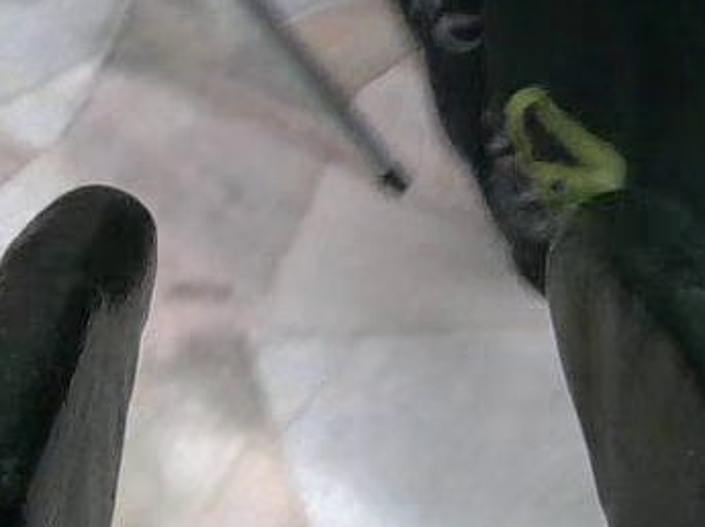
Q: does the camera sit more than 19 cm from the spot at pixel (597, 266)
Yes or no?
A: No
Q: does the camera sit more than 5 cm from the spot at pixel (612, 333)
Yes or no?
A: Yes
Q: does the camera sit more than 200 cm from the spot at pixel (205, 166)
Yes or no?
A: No
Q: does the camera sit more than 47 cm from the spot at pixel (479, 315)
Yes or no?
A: Yes
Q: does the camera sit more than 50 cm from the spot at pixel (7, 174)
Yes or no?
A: Yes
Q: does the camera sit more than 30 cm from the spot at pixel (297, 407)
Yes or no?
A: Yes
